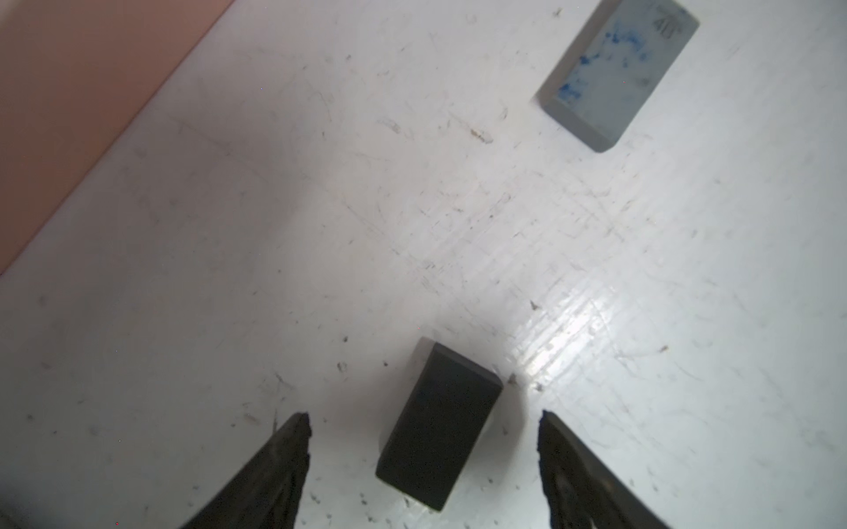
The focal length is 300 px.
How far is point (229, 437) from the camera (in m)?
0.11
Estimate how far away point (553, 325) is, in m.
0.10
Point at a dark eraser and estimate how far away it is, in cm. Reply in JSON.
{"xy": [457, 390], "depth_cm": 9.7}
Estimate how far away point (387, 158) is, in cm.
10.4
